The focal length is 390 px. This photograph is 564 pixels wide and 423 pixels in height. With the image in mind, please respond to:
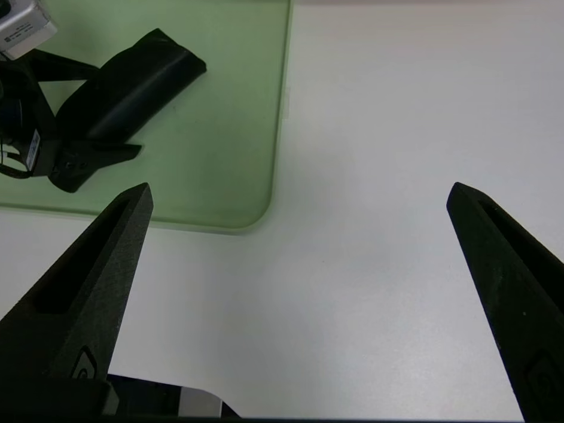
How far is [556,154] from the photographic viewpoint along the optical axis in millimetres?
335

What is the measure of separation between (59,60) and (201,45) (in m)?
0.132

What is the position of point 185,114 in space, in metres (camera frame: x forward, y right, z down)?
(0.376, -0.094, -0.095)

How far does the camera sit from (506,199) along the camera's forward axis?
0.335m

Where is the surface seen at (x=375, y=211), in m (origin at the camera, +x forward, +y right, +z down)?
(0.345, 0.082, 0.000)

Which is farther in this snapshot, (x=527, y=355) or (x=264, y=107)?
(x=264, y=107)

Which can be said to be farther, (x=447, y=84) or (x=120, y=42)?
(x=120, y=42)

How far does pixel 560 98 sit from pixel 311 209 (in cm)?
23.3

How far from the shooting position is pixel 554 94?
343mm

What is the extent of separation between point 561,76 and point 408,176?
0.513ft

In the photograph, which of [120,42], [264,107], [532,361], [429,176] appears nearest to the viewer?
[532,361]

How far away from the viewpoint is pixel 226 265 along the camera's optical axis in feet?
1.157

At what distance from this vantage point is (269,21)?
1.242 ft

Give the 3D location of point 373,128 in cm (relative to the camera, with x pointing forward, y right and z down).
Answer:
(35.5, 8.2, -7.5)

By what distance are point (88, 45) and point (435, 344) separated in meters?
0.442

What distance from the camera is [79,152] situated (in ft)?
1.055

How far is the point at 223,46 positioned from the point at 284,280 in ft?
0.771

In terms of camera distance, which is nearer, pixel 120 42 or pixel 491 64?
pixel 491 64

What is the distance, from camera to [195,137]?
0.371m

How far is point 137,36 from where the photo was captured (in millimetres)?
393

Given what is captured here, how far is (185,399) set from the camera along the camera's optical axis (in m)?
0.342

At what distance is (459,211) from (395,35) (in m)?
0.306

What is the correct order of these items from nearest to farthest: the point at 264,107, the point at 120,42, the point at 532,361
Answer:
the point at 532,361 → the point at 264,107 → the point at 120,42
